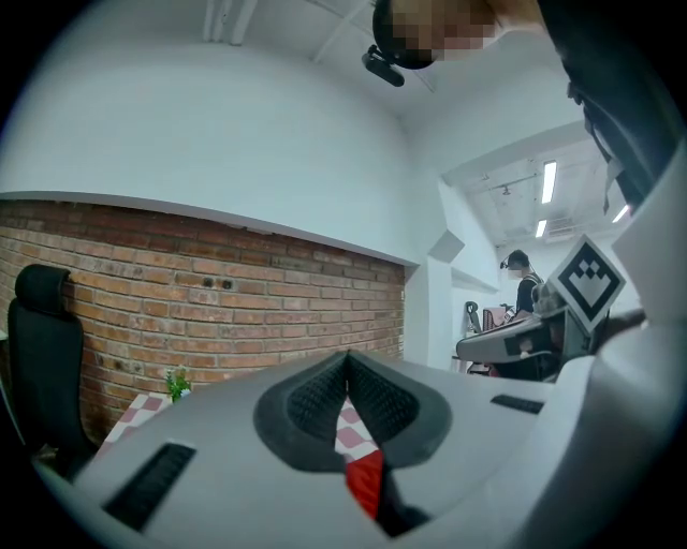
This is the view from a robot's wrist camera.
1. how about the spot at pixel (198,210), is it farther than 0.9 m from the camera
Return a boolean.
False
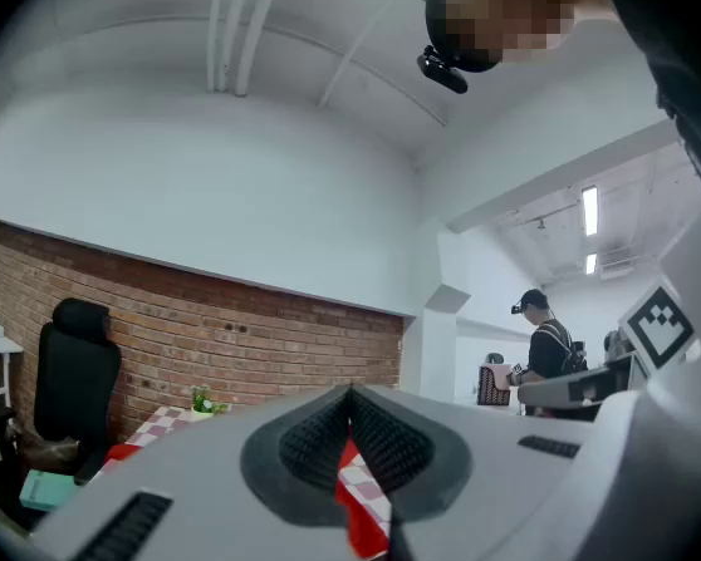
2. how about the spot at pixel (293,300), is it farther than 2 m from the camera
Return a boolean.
False
